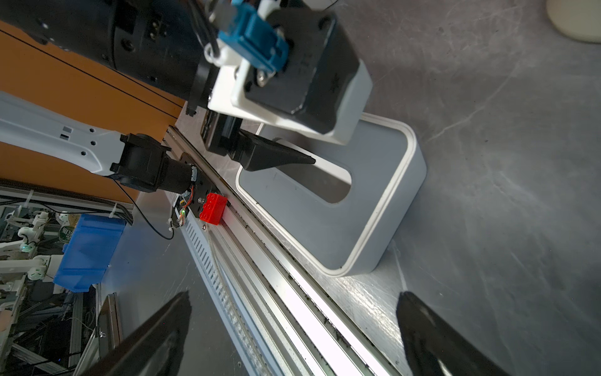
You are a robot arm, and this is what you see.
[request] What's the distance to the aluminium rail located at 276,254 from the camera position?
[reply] 28.1 cm
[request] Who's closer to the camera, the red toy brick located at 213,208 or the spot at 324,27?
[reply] The spot at 324,27
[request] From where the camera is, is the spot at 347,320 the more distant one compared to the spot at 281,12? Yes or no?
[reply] Yes
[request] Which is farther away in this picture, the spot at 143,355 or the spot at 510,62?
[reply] The spot at 510,62
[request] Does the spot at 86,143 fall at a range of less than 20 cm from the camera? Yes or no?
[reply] No
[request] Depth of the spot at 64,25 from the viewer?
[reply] 10.5 cm
